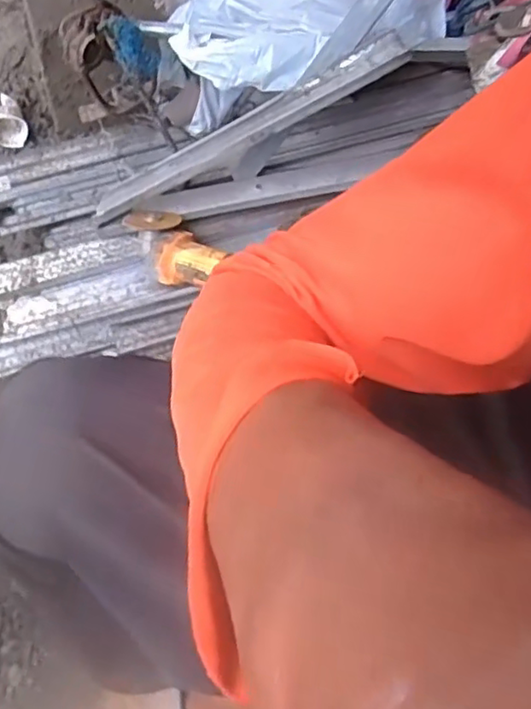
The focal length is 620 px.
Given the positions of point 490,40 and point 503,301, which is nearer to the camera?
point 503,301

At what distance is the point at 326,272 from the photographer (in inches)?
10.76

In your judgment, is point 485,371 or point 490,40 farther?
point 490,40

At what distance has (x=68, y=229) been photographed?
3.093 feet

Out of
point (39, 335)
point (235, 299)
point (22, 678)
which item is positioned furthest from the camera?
point (39, 335)

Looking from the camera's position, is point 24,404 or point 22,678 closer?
point 24,404

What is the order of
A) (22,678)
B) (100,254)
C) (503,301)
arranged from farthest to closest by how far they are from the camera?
(100,254) → (22,678) → (503,301)

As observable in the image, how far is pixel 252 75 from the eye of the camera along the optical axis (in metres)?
0.85

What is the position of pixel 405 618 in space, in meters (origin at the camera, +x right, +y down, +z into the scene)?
(0.018, 0.035, 0.096)

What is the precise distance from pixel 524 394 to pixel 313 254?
97mm

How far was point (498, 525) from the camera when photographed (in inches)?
4.08

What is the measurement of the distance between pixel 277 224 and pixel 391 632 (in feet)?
2.99

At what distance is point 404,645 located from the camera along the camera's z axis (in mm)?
93

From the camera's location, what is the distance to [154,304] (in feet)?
2.86

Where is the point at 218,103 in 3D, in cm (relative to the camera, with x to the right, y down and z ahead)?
(-7.5, -41.5, 97.0)

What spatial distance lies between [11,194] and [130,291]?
10.44 inches

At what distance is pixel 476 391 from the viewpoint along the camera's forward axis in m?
0.26

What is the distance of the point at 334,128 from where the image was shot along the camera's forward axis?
1.02m

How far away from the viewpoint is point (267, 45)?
0.84m

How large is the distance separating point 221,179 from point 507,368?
2.607 ft

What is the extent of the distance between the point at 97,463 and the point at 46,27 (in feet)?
2.91

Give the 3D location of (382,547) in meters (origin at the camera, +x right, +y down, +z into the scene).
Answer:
(0.018, 0.030, 0.111)
